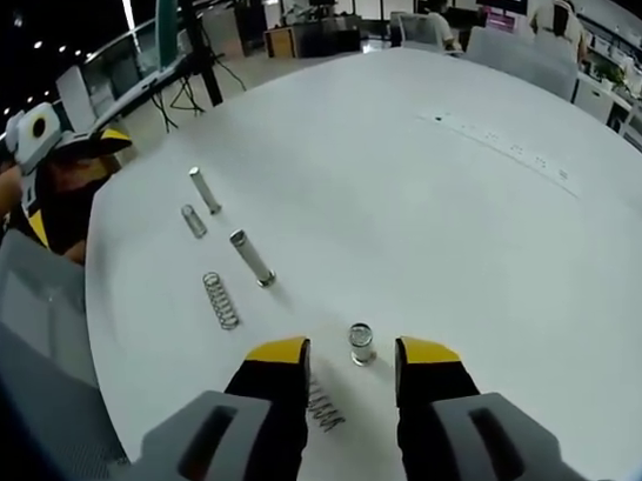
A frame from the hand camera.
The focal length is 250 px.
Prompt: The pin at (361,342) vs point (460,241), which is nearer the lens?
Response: the pin at (361,342)

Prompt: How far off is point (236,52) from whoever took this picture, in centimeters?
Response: 439.2cm

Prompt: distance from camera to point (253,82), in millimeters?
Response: 3141mm

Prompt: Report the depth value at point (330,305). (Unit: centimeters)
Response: 18.4cm

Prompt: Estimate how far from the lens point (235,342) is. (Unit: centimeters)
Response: 17.5cm

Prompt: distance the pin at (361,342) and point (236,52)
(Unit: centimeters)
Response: 650.0cm

